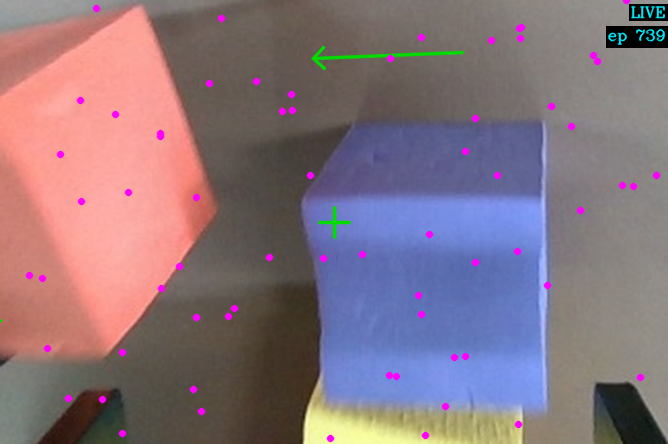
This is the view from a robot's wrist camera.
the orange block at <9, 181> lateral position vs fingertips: Left: 8 cm.
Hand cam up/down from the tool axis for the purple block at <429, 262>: Up.
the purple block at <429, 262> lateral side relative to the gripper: Right.
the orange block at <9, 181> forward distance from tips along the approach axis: 2 cm.
